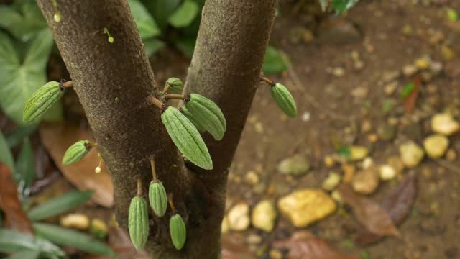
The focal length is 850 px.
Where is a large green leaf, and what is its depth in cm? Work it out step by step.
Position in the image: (59, 204)
Edge pixels: (29, 216), (92, 191)
Size in pixels = √((92 − 29)² + (216 − 191)²) = 68 px
Actual size ≈ 11.9 cm
Depth = focal length × actual size / size in pixels = 850 × 11.9 / 68 = 148.8 cm
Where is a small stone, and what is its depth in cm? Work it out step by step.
Position in the image: (306, 206)
Edge pixels: (279, 209), (335, 203)
Size in pixels = √((335 − 279)² + (209 − 203)²) = 56 px
Actual size ≈ 10.1 cm
Depth = focal length × actual size / size in pixels = 850 × 10.1 / 56 = 153.3 cm
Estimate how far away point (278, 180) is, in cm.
159.6
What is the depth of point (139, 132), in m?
0.903
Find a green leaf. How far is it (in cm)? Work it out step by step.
Position in the image: (72, 239)
Edge pixels: (34, 226), (115, 253)
Size in pixels = √((115 − 34)² + (253 − 226)²) = 85 px
Actual size ≈ 14.7 cm
Depth = focal length × actual size / size in pixels = 850 × 14.7 / 85 = 147.0 cm
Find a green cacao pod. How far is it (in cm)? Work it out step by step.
Position in the image: (186, 137)
Edge pixels: (166, 108), (210, 169)
Size in pixels = √((210 − 166)² + (169 − 108)²) = 75 px
Actual size ≈ 7.6 cm
Depth = focal length × actual size / size in pixels = 850 × 7.6 / 75 = 86.1 cm
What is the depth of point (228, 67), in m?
0.930
